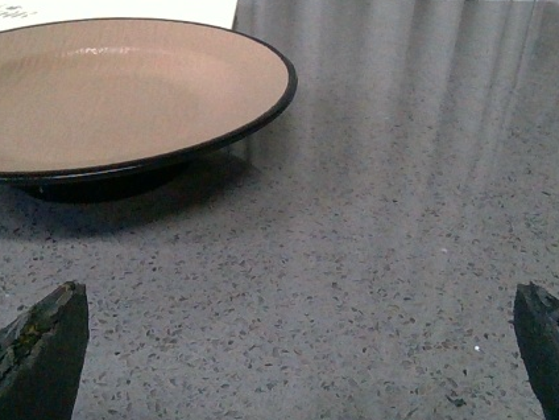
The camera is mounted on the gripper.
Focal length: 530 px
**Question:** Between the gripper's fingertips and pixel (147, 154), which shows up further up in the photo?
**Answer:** Pixel (147, 154)

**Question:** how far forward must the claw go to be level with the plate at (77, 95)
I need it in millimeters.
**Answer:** 238 millimeters

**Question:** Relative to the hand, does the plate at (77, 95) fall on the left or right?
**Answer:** Left

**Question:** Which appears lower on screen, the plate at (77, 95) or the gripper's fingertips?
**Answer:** The gripper's fingertips

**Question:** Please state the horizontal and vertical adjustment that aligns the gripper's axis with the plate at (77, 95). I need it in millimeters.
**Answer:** 116 millimeters to the left and 50 millimeters down

